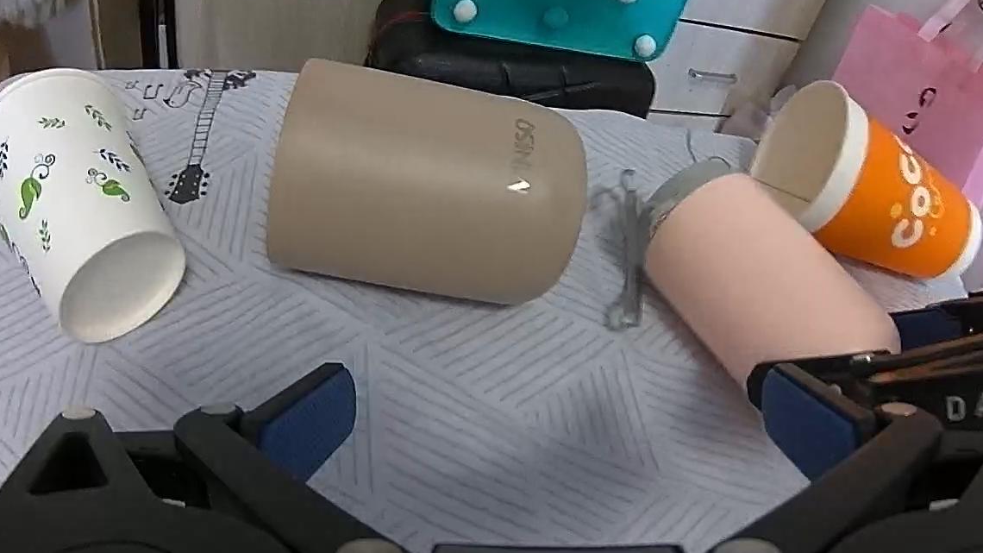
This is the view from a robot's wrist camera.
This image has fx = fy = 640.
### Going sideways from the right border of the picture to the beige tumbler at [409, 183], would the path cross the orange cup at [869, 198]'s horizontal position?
yes

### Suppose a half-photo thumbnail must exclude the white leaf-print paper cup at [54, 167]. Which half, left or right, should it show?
right

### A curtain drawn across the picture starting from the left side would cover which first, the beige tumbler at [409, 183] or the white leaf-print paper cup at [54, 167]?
the white leaf-print paper cup

